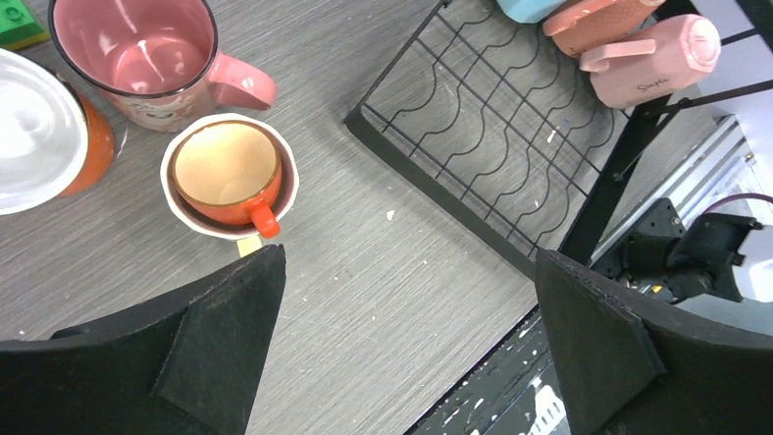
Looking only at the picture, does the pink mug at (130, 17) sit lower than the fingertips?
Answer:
No.
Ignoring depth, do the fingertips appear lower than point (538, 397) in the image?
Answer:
No.
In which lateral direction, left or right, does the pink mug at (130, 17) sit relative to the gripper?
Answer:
left
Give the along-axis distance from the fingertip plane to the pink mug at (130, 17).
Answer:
Looks like 216 mm.
